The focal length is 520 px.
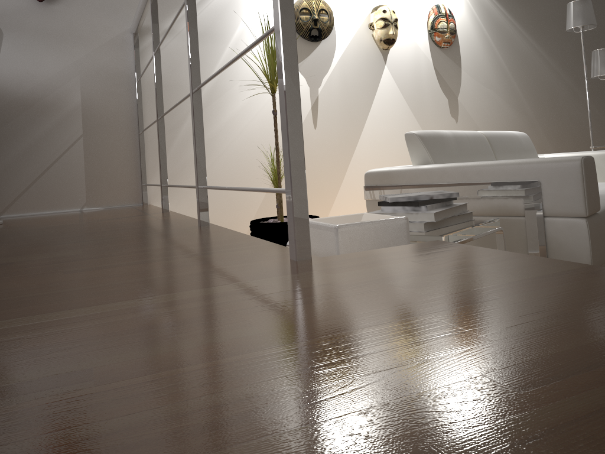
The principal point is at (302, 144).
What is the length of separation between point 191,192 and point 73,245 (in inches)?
70.1

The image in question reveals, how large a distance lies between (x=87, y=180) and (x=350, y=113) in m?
1.72

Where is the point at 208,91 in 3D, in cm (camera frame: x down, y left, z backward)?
(-32, 57, -318)

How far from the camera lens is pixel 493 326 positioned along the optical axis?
0.48 m

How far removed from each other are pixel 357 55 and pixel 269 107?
766 mm

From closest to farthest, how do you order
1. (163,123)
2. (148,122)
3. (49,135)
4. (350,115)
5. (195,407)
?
1. (195,407)
2. (163,123)
3. (49,135)
4. (148,122)
5. (350,115)

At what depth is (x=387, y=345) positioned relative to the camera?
45 cm

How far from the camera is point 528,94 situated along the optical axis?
423 centimetres

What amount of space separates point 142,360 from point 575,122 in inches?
185

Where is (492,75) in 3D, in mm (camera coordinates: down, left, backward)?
(-540, -1503, -4095)

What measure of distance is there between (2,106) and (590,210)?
9.09ft

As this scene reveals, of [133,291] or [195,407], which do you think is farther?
[133,291]

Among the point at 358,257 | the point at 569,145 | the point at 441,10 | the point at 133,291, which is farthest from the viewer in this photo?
the point at 569,145

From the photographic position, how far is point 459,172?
201 centimetres

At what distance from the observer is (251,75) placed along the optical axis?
329 cm

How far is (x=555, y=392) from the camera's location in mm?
339

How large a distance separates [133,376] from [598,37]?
517 cm

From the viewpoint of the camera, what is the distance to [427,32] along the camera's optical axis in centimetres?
387

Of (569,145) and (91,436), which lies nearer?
(91,436)

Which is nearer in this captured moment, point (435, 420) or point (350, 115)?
point (435, 420)

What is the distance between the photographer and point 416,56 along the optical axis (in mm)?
3813

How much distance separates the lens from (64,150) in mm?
2836

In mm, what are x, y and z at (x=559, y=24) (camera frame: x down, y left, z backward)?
(-1024, -2198, -4431)
